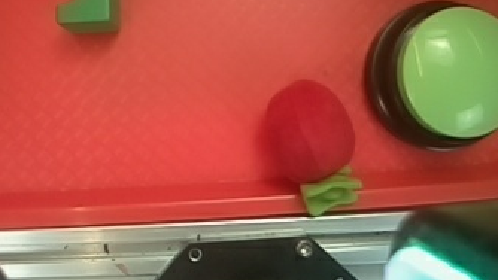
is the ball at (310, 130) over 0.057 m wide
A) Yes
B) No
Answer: B) No
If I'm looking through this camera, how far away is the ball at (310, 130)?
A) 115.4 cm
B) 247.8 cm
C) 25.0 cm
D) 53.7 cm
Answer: C) 25.0 cm
